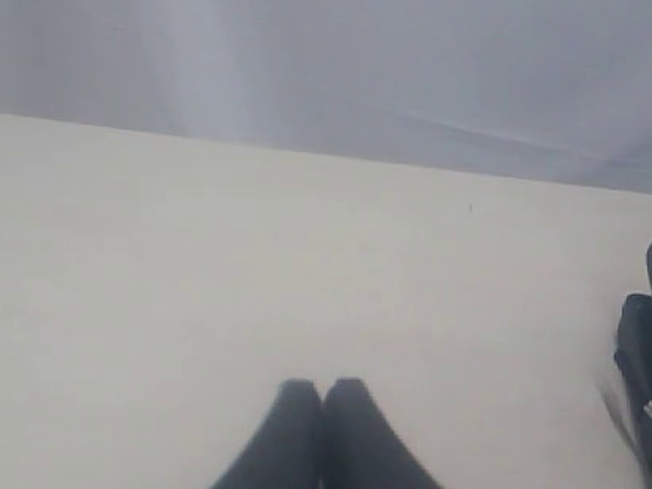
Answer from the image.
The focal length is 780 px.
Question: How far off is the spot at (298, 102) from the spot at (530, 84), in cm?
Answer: 31.8 centimeters

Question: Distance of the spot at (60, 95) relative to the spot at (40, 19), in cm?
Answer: 9.3 centimeters

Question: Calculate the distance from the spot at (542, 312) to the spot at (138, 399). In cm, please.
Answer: 25.9 centimeters

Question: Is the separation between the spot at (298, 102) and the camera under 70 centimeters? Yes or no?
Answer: no

